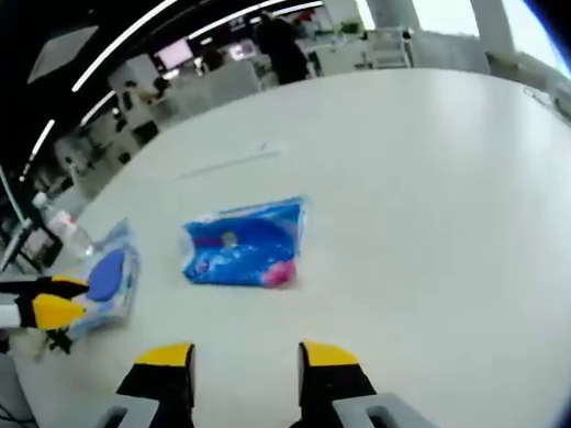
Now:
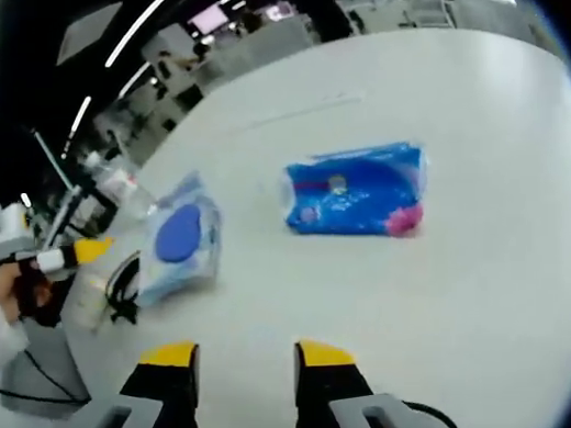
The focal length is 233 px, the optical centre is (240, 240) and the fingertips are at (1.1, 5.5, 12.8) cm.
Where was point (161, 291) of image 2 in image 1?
[86, 326]
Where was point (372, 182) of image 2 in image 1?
[260, 238]
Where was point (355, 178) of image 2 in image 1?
[245, 234]
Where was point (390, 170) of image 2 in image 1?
[275, 227]
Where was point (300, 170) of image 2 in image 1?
[197, 228]
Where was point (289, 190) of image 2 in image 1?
[188, 245]
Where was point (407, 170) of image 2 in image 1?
[289, 227]
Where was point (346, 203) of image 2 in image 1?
[234, 257]
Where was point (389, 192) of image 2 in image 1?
[272, 247]
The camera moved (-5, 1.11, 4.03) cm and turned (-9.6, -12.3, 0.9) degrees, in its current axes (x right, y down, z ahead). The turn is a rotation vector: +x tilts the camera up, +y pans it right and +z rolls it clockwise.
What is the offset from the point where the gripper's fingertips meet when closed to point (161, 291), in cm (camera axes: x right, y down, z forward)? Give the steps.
Same point in image 1: (86, 326)
Lens distortion: too large to triangulate
Estimated depth ≈ 24.5 cm
Right of the camera ≈ -8.9 cm
Down from the camera ≈ 5.7 cm
Offset = (right, down, depth) - fingertips = (-8.9, 5.7, 24.5) - (1.1, 5.5, 12.8) = (-10.0, 0.2, 11.7) cm
Would closing now pinch that exact spot? no
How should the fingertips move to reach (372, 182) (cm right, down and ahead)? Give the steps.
Same point in image 1: (260, 238)
Lens distortion: too large to triangulate
Estimated depth ≈ 17.9 cm
Right of the camera ≈ 11.7 cm
Down from the camera ≈ -5.1 cm
Offset = (right, down, depth) - fingertips = (11.7, -5.1, 17.9) - (1.1, 5.5, 12.8) = (10.6, -10.6, 5.1) cm
Would closing now pinch that exact spot? no
